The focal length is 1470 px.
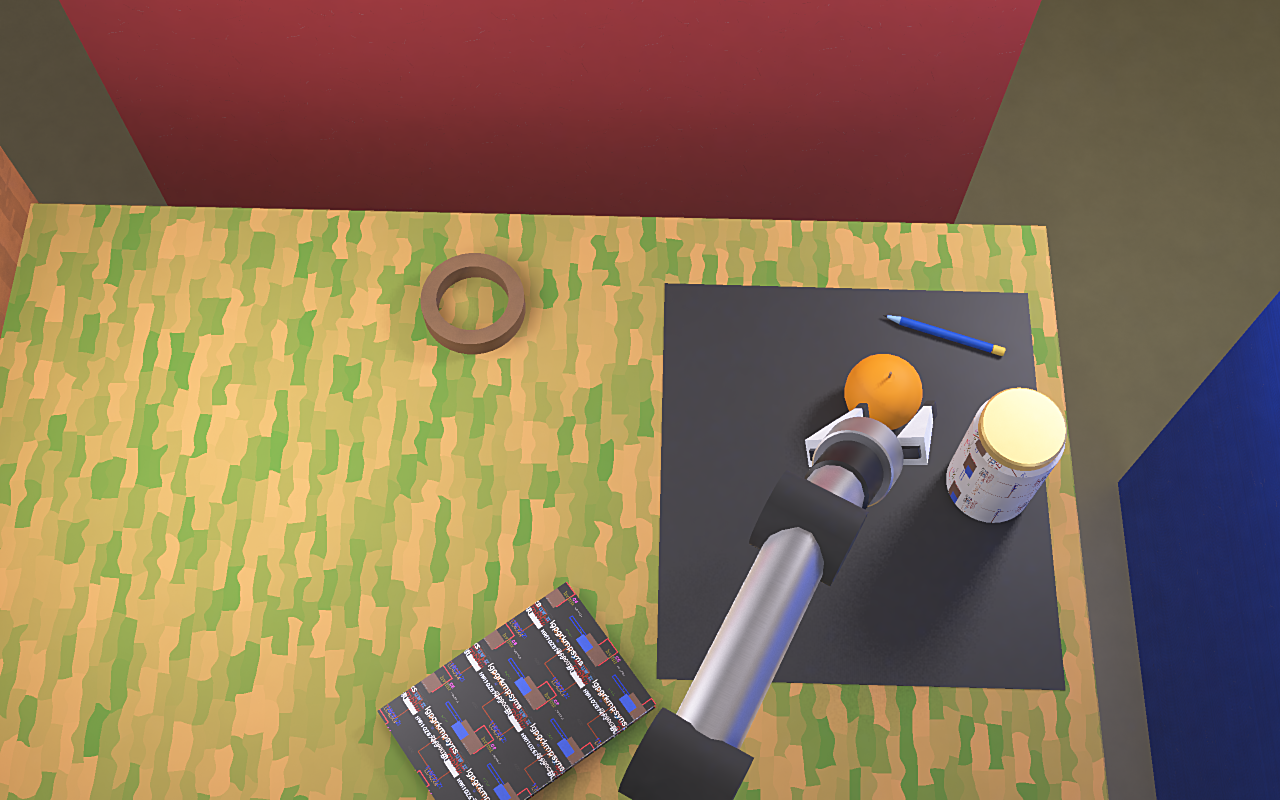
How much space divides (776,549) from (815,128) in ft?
3.216

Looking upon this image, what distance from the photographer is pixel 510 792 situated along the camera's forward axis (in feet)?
4.394

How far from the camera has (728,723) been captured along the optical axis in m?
0.987

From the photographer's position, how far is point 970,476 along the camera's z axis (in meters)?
1.402

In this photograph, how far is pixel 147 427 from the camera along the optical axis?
4.927 ft

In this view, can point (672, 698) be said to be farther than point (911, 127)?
No

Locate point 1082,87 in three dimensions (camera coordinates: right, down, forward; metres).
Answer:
(0.798, -0.564, 2.649)

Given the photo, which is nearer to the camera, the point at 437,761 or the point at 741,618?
the point at 741,618

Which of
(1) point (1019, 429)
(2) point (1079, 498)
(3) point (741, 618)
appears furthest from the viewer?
(2) point (1079, 498)

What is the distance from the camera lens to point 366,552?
4.753 ft

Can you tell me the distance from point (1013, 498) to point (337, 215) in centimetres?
77.7

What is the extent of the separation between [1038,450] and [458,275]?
627 mm

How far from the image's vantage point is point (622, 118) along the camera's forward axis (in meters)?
1.918

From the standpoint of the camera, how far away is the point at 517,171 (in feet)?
6.681

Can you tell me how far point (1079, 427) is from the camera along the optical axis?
237.2cm

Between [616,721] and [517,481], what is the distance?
0.266 meters

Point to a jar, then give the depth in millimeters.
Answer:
[1006,454], 1336 millimeters

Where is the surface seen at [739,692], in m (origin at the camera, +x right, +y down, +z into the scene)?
(0.068, 0.199, 1.001)
